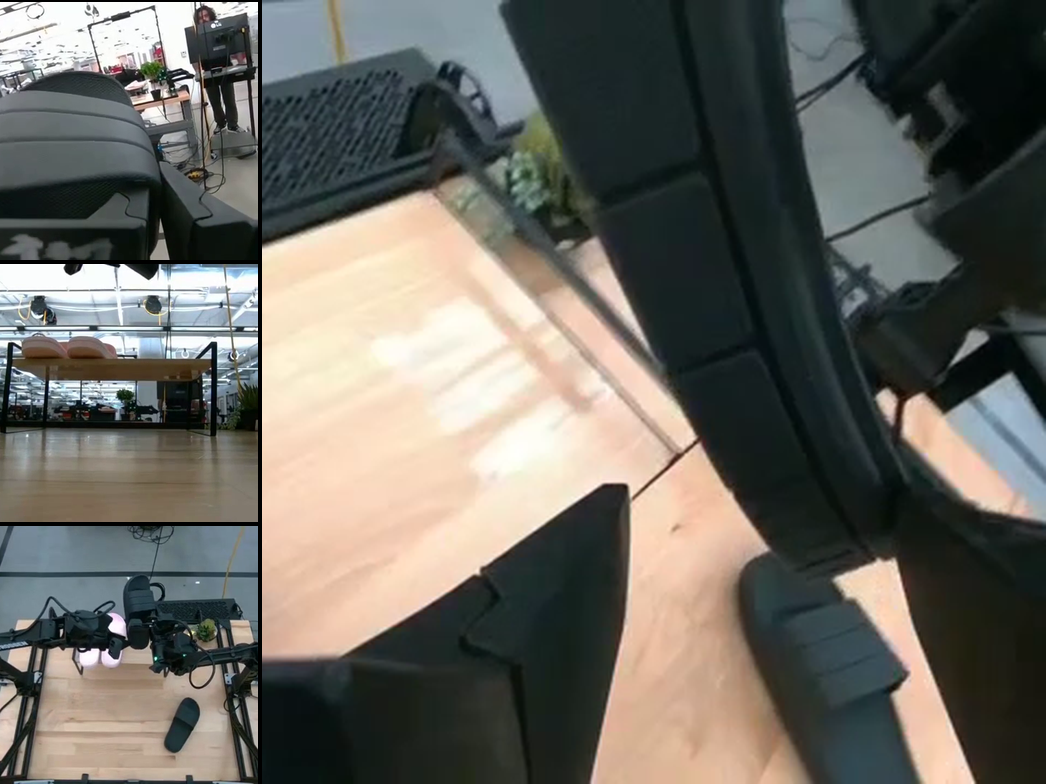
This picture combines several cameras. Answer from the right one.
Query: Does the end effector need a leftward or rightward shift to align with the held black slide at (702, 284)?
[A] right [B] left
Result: [B]
